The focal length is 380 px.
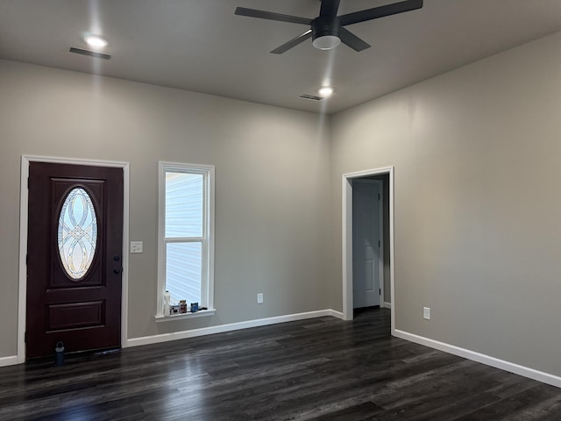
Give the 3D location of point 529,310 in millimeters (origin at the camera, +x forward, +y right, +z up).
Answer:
(3494, 2269, -913)

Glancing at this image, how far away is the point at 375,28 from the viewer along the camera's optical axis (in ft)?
10.7

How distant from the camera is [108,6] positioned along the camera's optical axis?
9.63ft

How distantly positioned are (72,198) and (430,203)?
4004 mm

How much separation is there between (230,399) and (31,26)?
3.50m

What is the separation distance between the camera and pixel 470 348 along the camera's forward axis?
13.0 feet

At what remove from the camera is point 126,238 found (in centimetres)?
441

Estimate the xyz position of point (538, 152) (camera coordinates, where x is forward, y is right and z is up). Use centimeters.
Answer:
(346, 233, 53)

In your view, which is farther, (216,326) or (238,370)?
(216,326)

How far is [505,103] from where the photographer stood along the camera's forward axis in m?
3.72

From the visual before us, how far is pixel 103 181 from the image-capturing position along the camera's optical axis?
432 cm

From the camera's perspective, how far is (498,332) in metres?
3.73

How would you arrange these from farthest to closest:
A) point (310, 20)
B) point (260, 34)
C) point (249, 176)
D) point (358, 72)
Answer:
point (249, 176) > point (358, 72) > point (260, 34) > point (310, 20)

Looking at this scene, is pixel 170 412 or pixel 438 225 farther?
pixel 438 225

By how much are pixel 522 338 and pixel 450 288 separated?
83cm

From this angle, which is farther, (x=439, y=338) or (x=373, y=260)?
(x=373, y=260)

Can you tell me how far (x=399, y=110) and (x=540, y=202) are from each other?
2.01m

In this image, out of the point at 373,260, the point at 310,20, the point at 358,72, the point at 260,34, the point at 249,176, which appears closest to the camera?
the point at 310,20

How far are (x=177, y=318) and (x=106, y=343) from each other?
805mm

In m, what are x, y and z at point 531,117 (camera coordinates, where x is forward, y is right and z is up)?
(3.51, 2.30, 0.85)

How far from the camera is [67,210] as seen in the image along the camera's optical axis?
163 inches

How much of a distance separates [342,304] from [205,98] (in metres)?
3.47

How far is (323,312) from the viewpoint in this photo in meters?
5.82
